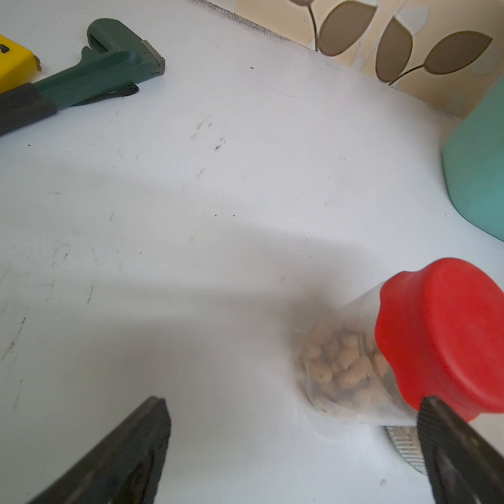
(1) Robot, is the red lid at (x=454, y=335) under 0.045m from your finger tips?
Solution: No
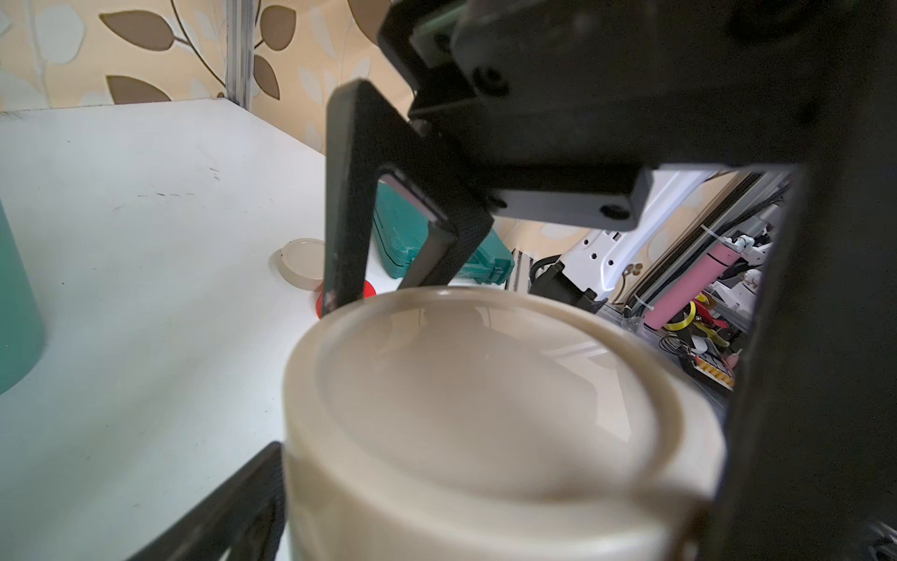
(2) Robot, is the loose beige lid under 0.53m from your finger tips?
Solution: Yes
